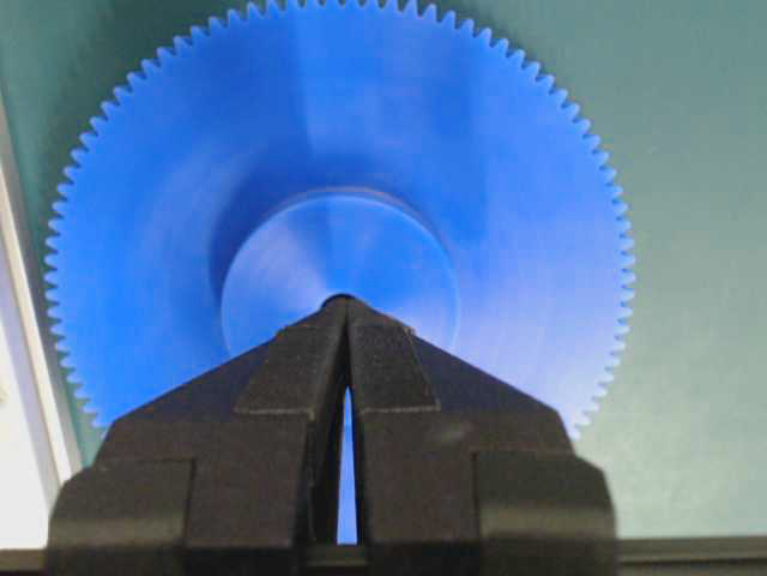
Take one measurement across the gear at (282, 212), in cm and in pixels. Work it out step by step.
Physical span ≈ 15.4 cm
Edges: (55, 208), (625, 220)
Apparent span = √((625 - 55)² + (220 - 208)²) = 570 px
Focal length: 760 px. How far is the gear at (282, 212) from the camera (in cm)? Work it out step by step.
Depth = focal length · physical span / apparent span = 760 · 15.4 / 570 = 20.5 cm
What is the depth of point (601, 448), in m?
0.24
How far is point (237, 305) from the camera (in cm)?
20.3
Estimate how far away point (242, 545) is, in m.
0.09
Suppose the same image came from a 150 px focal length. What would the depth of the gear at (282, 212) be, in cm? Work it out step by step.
Depth = focal length · physical span / apparent span = 150 · 15.4 / 570 = 4.1 cm
